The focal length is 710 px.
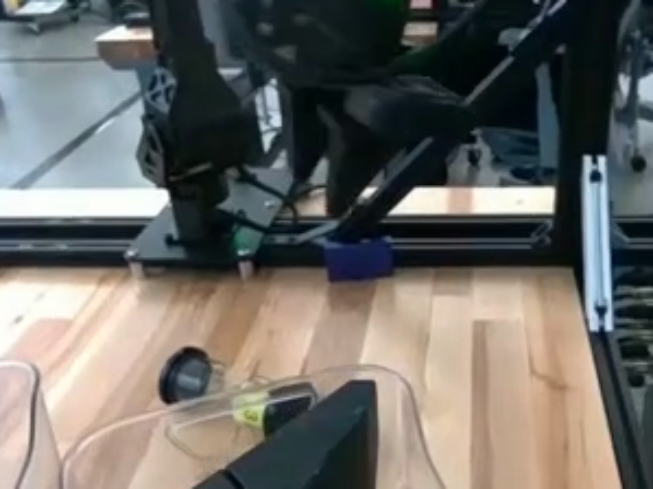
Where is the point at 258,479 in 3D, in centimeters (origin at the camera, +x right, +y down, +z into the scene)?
(-0.7, 2.5, 7.4)

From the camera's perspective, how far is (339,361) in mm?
566

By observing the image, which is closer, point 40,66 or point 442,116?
point 442,116

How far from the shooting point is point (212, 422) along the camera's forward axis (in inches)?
20.48

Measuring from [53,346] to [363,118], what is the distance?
1.321 feet

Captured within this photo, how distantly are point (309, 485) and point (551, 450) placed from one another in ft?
1.380

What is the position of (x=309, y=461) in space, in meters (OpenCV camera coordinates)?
(-0.002, 0.024, 0.078)

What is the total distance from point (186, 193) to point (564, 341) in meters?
0.376

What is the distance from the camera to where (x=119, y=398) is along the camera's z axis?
55.8 centimetres

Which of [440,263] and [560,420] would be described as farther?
[440,263]

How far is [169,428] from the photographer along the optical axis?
1.703ft

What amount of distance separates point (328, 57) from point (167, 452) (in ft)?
0.952

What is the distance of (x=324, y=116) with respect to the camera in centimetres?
39.3

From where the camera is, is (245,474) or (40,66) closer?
(245,474)

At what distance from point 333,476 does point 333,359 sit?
1.631 feet

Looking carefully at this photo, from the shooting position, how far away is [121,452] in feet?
1.655

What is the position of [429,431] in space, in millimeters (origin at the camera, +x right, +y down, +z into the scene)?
(72, 130, 481)

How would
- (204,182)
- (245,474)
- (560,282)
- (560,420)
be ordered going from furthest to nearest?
(204,182) > (560,282) > (560,420) > (245,474)

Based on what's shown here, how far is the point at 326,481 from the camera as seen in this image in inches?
2.94

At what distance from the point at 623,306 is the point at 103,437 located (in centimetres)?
49.0

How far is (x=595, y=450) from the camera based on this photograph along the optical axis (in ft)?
1.447

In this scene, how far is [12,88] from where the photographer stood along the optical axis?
4.546 meters

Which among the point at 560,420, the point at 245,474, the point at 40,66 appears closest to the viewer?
the point at 245,474
